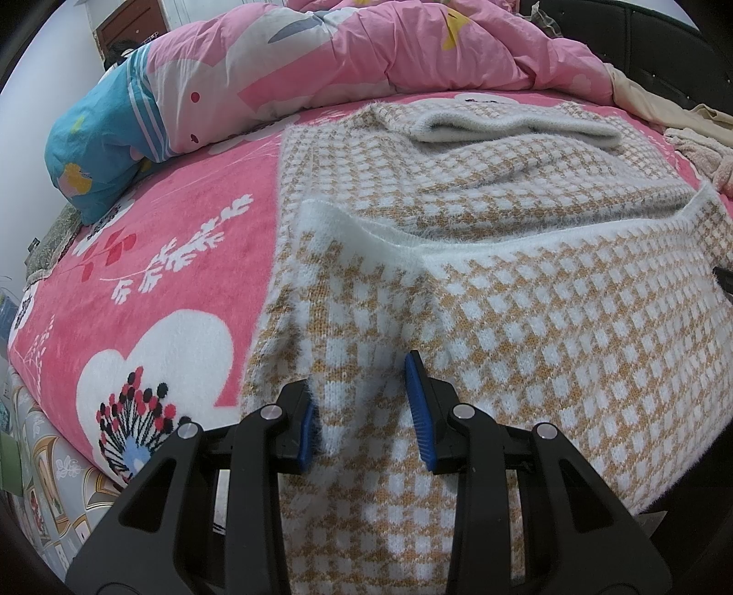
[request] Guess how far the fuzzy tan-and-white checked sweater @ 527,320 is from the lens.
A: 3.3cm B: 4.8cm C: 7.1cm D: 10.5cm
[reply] D
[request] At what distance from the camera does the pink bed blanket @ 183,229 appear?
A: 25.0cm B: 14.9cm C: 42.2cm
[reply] A
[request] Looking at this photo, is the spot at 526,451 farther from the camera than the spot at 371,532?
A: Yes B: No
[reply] B
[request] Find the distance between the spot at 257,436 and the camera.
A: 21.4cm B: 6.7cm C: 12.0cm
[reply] B
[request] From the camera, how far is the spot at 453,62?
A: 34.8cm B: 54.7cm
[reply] A
